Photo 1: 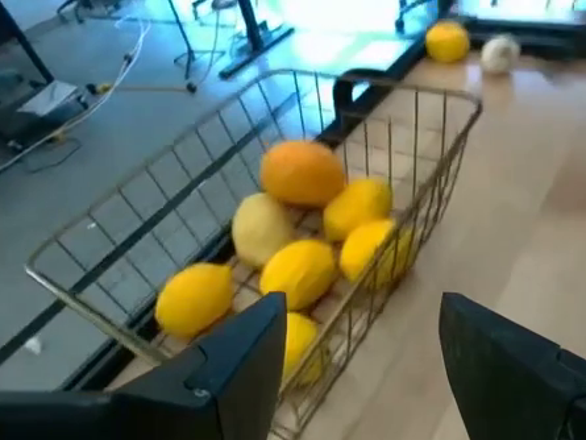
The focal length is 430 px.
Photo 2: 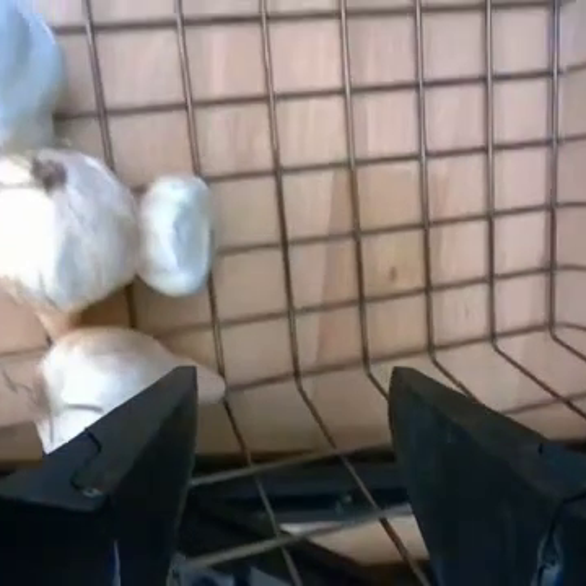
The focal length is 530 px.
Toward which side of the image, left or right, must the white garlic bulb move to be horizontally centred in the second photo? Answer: right
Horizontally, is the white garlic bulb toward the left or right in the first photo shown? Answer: right
